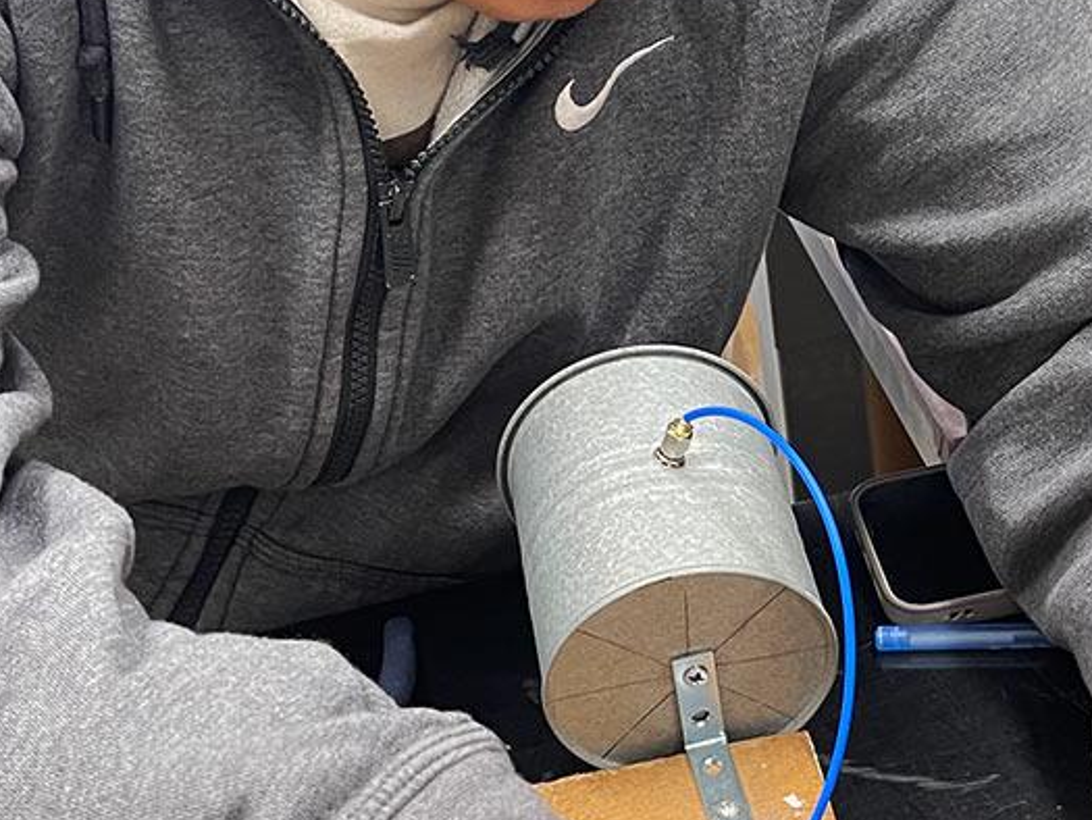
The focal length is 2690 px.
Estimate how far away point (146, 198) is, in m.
0.86
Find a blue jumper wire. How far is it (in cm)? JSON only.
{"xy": [849, 642], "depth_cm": 90.5}
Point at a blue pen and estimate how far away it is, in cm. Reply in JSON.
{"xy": [962, 637], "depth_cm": 91.3}
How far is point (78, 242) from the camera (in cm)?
87.8
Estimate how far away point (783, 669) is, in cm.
86.1
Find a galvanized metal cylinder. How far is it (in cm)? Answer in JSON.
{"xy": [660, 556], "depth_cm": 82.2}
